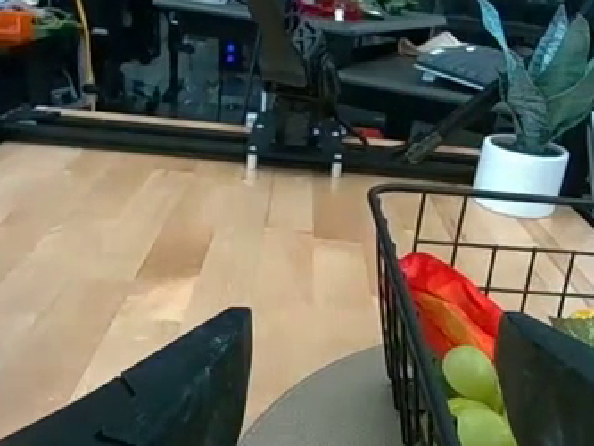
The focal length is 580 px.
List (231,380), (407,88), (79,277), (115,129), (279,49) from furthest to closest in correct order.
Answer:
(407,88), (115,129), (279,49), (79,277), (231,380)

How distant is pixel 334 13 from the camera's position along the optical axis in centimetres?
149.8

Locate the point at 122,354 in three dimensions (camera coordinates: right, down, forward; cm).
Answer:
(-12.7, 9.6, 42.5)

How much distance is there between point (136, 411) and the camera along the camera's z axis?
0.066 meters

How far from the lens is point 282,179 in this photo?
2.722 feet

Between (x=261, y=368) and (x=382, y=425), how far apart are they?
98 millimetres

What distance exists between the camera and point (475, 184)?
0.810 m

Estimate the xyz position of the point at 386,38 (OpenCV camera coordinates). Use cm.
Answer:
(24.0, -49.6, 155.2)

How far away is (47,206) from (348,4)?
1103mm

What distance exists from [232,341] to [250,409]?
1.026 ft

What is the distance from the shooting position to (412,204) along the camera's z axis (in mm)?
763

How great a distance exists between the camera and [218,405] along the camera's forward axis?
0.270ft

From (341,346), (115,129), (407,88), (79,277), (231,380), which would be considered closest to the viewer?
(231,380)

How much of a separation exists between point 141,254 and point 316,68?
1.131 ft

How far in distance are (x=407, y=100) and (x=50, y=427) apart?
1329 millimetres

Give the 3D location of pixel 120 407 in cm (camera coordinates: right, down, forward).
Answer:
(-2.0, 2.1, 6.7)

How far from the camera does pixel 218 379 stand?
0.082 metres

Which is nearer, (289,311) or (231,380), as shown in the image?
(231,380)

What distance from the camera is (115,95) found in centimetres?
322.0

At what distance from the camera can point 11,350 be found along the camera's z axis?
1.374 feet

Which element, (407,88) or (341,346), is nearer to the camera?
(341,346)

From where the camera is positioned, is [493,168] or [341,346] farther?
[493,168]

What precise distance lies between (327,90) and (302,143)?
9.5cm
